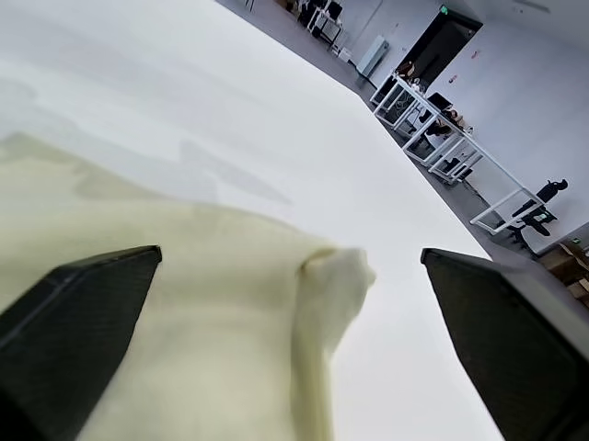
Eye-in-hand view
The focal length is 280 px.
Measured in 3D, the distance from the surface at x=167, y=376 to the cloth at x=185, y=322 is 0.8 in.
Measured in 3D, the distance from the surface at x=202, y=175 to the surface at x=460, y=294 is 6.2 in.
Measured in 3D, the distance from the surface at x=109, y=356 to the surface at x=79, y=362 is 0.5 in.
